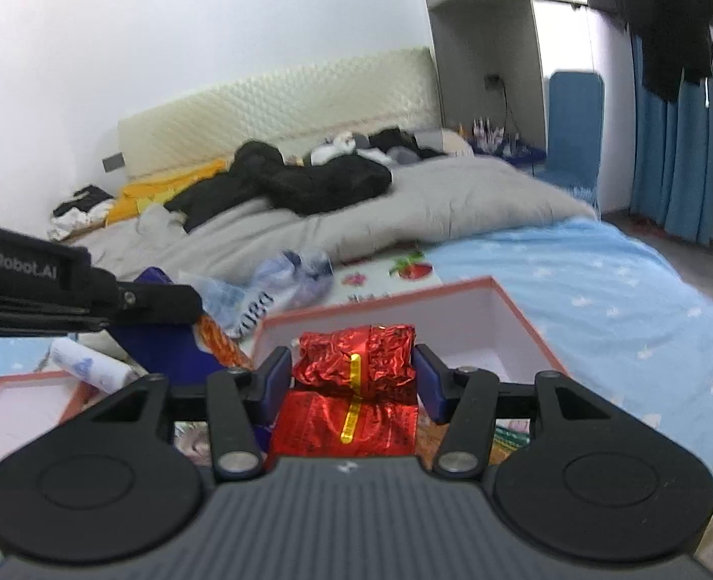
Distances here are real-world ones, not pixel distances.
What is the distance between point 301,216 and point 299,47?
134.3 centimetres

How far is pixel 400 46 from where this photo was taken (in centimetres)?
172.1

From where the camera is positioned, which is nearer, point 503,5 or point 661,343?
point 661,343

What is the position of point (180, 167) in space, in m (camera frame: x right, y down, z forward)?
(-0.960, -0.657, 1.811)

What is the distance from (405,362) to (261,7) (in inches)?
84.17

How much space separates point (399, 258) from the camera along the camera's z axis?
0.785m

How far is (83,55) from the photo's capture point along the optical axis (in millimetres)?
1469

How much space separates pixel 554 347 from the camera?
47.1cm

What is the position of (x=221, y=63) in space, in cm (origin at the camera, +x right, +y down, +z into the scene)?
(-73.2, -121.2, 166.7)

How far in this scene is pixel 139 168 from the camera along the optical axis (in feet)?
5.893

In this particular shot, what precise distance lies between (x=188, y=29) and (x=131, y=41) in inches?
14.45

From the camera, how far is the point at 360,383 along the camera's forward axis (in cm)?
12.7

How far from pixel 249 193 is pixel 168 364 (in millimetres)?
899

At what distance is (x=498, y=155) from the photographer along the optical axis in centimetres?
172.5

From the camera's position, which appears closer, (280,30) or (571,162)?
(571,162)

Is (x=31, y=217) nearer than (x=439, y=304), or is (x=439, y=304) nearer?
(x=439, y=304)

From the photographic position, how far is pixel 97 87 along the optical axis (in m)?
1.594

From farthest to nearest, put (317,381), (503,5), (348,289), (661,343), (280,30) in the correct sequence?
(280,30) → (503,5) → (348,289) → (661,343) → (317,381)

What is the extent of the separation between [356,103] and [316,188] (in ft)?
3.722

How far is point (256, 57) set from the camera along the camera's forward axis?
1680 mm

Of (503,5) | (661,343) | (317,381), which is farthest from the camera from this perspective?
(503,5)

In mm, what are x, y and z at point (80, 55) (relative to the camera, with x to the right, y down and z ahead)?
(-1676, -1381, 1464)

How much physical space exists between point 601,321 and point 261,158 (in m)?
1.046
